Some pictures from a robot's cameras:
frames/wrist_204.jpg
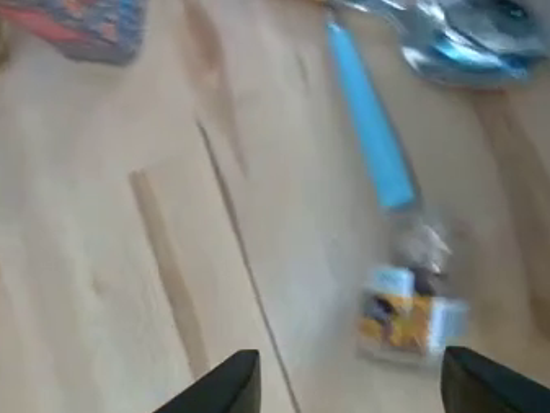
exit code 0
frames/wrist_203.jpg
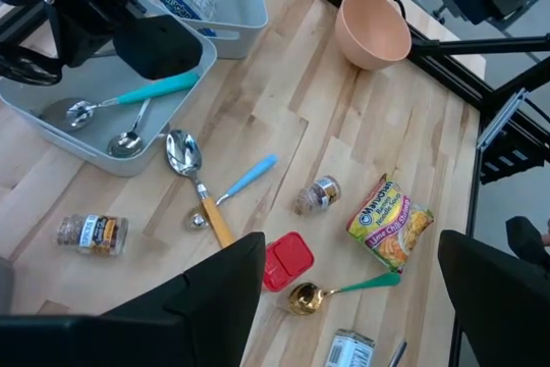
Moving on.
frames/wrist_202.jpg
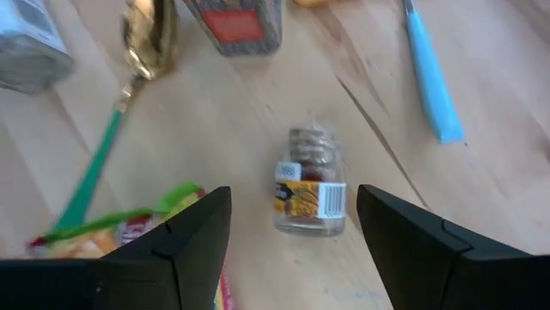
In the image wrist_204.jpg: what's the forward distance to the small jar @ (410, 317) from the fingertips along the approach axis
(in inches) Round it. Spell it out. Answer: Three inches.
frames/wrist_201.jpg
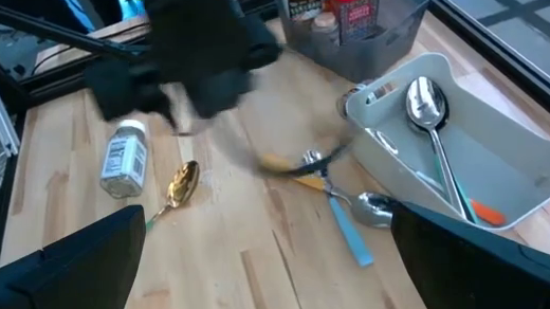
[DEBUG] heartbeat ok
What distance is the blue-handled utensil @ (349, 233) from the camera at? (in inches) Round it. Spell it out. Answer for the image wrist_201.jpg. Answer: Fifteen inches.
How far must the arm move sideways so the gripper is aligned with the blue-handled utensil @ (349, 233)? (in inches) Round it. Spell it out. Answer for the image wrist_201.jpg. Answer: Four inches right.
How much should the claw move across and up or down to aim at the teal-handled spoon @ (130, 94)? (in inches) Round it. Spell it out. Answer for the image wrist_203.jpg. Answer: Ten inches left, one inch up.
